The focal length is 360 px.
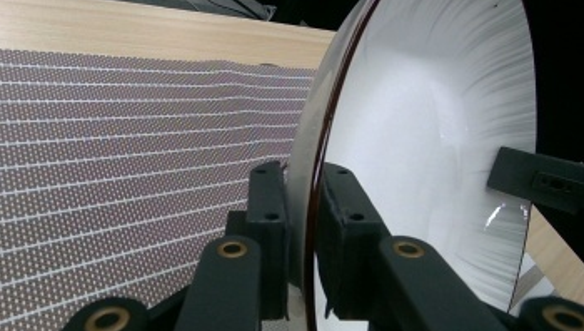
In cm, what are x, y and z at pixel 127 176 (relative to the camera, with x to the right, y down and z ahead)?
(-8.3, 0.5, 17.7)

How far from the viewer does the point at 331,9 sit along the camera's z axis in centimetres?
131.2

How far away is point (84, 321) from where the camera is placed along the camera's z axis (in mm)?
53

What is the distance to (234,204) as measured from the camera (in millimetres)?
201

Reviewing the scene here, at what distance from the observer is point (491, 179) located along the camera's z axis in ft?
0.67

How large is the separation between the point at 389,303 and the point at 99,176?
153 millimetres

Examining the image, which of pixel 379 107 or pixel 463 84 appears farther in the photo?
pixel 463 84

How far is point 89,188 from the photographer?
16.3cm

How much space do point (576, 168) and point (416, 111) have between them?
0.08 metres

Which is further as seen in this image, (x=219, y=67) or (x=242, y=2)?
(x=242, y=2)

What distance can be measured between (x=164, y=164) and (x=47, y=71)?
82 millimetres

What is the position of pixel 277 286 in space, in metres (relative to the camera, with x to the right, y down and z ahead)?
(-0.003, 0.025, 0.076)

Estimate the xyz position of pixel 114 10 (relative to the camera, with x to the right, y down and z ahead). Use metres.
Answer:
(-0.125, -0.108, 0.247)

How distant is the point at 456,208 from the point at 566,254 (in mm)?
262

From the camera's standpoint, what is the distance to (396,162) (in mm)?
177

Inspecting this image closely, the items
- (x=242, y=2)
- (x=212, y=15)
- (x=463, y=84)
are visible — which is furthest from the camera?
(x=242, y=2)

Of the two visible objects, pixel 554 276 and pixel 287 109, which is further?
pixel 554 276

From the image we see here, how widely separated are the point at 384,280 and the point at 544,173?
0.16 meters

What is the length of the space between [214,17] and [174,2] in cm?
135.8

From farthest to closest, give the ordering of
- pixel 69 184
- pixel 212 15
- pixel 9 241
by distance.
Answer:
pixel 212 15, pixel 69 184, pixel 9 241

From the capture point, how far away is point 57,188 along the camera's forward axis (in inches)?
6.13

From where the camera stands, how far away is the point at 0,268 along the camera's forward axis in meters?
0.13

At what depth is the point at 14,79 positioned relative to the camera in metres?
0.18
